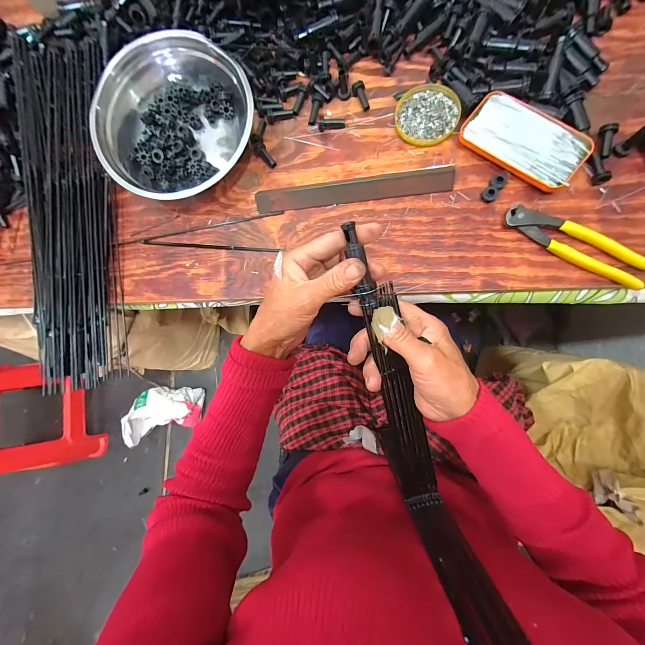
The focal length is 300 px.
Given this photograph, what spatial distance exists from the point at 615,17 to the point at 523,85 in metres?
0.164

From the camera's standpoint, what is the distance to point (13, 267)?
0.494 m

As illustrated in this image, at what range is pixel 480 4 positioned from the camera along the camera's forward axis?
0.399 m

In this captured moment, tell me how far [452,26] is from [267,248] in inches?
15.64

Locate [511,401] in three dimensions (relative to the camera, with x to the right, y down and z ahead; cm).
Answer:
(29.6, 12.4, 46.8)

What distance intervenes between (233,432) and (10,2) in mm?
950

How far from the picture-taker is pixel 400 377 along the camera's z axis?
294 millimetres

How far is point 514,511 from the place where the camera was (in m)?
0.274

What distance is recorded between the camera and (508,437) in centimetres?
25.0

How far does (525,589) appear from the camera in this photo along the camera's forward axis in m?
0.202

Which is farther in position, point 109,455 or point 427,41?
point 109,455

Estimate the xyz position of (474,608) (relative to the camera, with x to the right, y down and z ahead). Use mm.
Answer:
(99, 186, 195)

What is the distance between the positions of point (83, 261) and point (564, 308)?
1229mm

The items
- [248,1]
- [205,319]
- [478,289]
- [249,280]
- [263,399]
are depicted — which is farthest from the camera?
[205,319]

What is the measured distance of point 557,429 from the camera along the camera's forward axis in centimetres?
62.5

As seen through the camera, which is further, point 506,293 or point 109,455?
point 109,455

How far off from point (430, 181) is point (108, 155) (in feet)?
1.461

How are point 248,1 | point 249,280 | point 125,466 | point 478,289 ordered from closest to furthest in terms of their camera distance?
point 478,289
point 249,280
point 248,1
point 125,466

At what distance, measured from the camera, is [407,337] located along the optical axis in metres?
0.263

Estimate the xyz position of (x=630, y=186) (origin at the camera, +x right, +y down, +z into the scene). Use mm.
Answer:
(376, -167, 366)

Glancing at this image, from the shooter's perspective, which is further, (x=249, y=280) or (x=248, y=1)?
(x=248, y=1)

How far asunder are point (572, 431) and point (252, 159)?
77.9 centimetres

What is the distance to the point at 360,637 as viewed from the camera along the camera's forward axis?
0.517 feet
